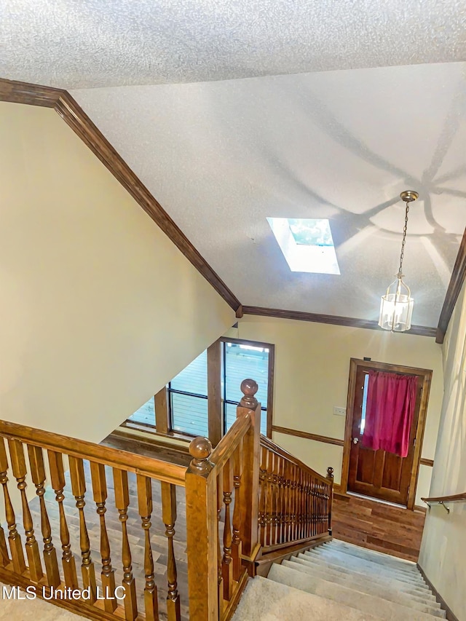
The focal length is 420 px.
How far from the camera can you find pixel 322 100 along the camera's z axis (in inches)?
86.3

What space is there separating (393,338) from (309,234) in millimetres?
1804

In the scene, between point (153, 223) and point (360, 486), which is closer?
point (153, 223)

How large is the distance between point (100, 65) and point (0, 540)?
82.9 inches

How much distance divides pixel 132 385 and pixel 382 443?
3413mm

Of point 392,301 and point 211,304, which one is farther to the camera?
point 211,304

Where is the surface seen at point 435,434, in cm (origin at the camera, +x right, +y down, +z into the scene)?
(242, 148, 502)

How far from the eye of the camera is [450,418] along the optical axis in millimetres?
3783

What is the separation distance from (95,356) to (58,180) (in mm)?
1280

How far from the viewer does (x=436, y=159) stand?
92.3 inches

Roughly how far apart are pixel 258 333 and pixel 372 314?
1.55 m

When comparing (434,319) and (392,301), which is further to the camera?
(434,319)

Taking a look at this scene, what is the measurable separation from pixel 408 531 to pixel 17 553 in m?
4.73

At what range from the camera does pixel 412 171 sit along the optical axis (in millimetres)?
2492

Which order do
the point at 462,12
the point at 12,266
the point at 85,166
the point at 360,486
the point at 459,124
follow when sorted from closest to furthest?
the point at 462,12 → the point at 459,124 → the point at 12,266 → the point at 85,166 → the point at 360,486

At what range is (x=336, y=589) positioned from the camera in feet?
8.09

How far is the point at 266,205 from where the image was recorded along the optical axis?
10.7ft

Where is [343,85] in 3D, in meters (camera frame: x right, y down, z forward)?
(0.54, -1.10, 2.06)

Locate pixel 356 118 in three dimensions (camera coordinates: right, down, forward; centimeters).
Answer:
(65, -102, 222)

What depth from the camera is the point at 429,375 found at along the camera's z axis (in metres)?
4.89

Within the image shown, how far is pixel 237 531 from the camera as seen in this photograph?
1934 millimetres

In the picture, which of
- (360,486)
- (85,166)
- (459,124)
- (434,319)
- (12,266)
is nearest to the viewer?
(459,124)

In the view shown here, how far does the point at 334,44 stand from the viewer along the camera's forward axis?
3.97 ft
